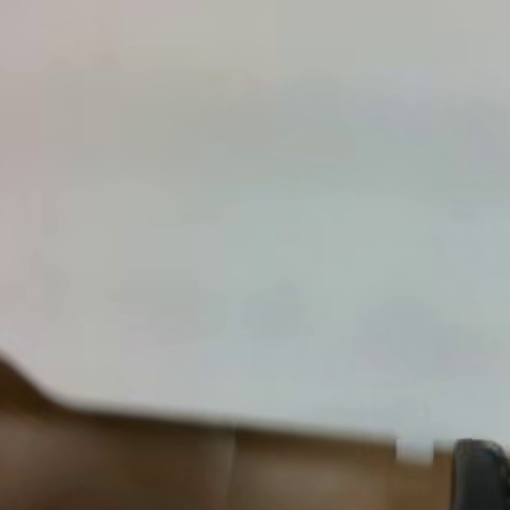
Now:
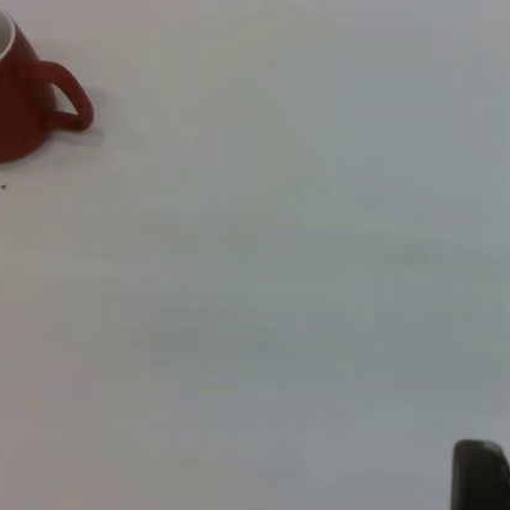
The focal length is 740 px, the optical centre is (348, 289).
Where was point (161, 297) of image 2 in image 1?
[153, 108]
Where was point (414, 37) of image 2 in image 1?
out of view
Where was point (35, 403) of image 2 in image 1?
[24, 226]
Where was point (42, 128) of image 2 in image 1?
out of view
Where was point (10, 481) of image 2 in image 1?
[5, 309]
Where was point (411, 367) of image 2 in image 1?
[433, 197]
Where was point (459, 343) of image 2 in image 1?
[487, 169]
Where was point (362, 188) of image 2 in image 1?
out of view
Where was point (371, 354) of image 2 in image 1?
[389, 180]
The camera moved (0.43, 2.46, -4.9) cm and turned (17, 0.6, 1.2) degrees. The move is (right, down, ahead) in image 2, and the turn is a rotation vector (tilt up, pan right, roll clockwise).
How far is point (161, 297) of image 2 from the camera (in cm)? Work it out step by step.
Same point in image 1: (153, 108)
Lens distortion: small
Corrected for the turn = (153, 108) rotated by (-17, -0.6, -1.2) degrees = (149, 335)
Shift in y = 335 − 297 = 38 px
Pixels from centre = 335 − 289 = 46 px
Depth = (focal length × move down − pixels from centre × move ahead) / shift = (740 × 2.46 − 46 × (-4.9)) / 38 = (1820.4 − (-225.4)) / 38 = 2045.8 / 38 = 53.8 cm
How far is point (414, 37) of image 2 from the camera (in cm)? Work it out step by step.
Same point in image 1: out of view, so can't triangulate
Depth by eye ≈ 65.2 cm
